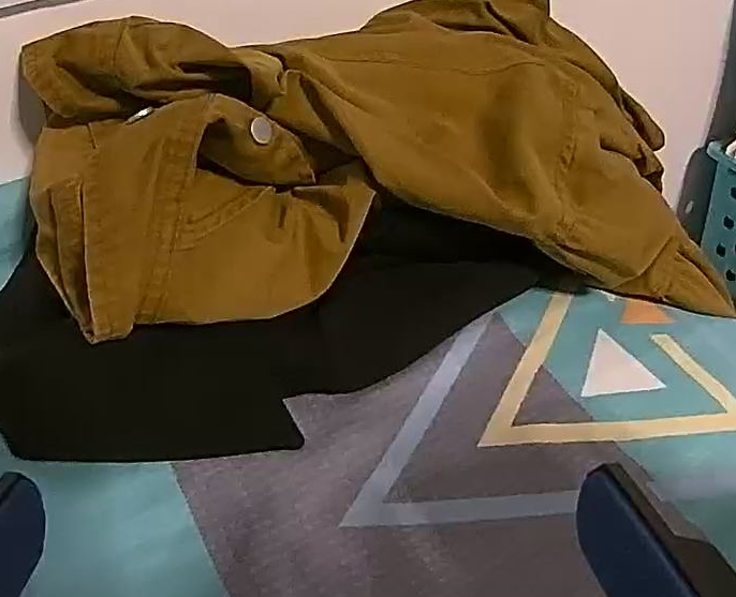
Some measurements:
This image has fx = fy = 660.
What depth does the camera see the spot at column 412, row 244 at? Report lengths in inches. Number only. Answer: 12.4
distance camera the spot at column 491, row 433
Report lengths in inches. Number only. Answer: 10.6
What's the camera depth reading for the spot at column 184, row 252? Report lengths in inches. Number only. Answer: 10.2
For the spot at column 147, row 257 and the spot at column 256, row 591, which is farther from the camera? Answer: spot at column 147, row 257
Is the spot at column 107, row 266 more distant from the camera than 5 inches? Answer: Yes.
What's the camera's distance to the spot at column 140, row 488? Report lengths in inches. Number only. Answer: 9.2
